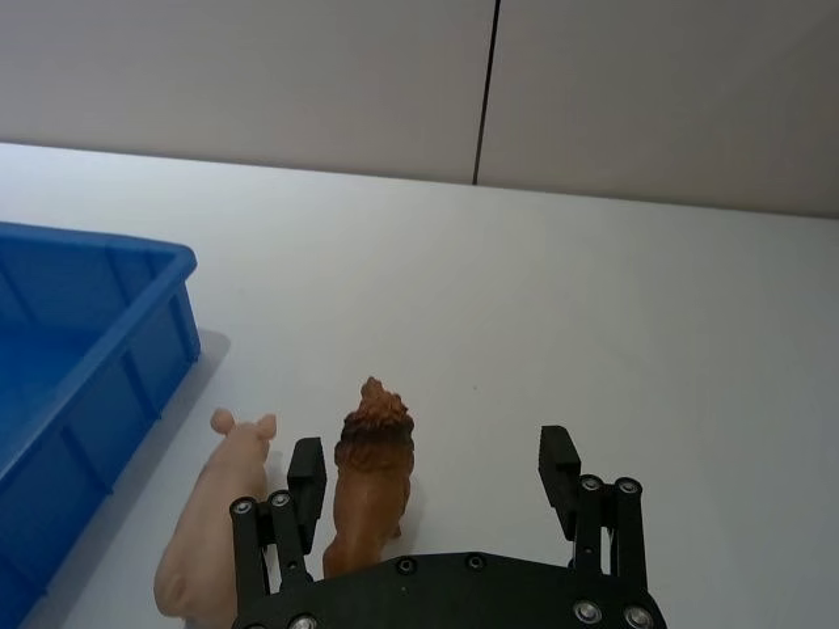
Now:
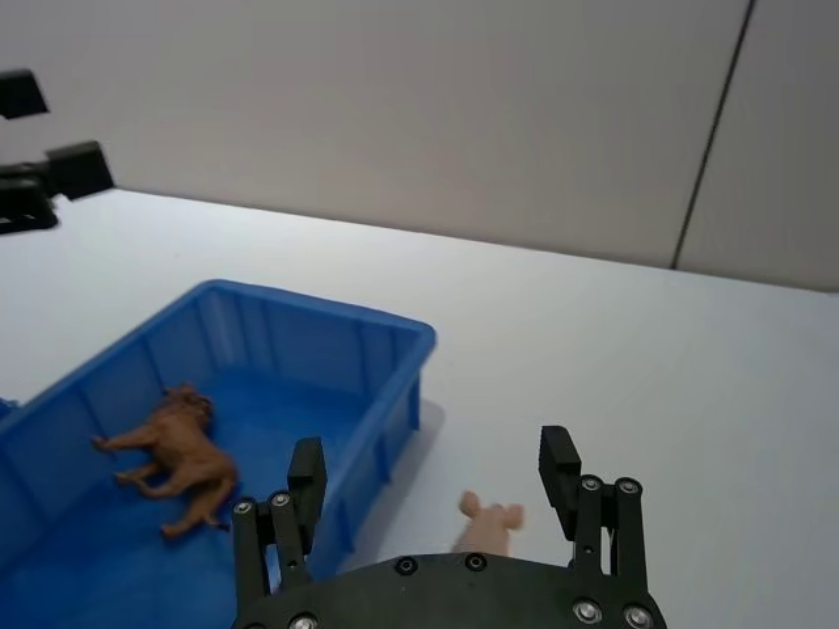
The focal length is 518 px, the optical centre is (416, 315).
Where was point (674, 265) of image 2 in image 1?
[474, 179]
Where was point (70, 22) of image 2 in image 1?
out of view
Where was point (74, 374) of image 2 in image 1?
out of view
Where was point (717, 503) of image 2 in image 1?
[489, 389]
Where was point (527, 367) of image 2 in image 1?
[321, 287]
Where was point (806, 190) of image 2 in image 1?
[576, 99]
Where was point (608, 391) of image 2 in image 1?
[400, 301]
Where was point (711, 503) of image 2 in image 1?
[483, 390]
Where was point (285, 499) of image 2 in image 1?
on the gripper
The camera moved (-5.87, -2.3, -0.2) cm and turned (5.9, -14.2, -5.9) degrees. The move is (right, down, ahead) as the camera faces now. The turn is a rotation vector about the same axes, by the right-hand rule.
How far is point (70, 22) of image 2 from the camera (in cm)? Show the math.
Same point in image 1: out of view, so can't triangulate
Depth by eye ≈ 59.1 cm
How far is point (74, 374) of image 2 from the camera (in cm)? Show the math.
Same point in image 1: out of view, so can't triangulate
Depth by eye ≈ 28.1 cm
